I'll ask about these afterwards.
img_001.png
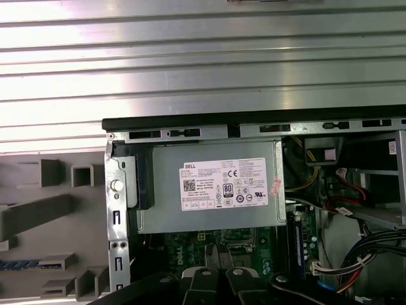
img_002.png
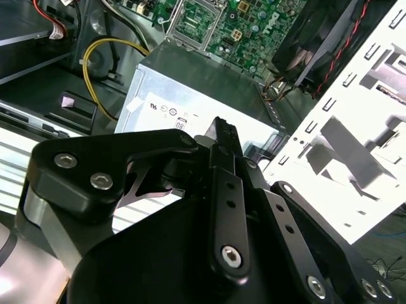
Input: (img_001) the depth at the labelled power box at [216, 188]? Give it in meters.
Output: 0.223
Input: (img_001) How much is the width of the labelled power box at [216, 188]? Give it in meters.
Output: 0.074
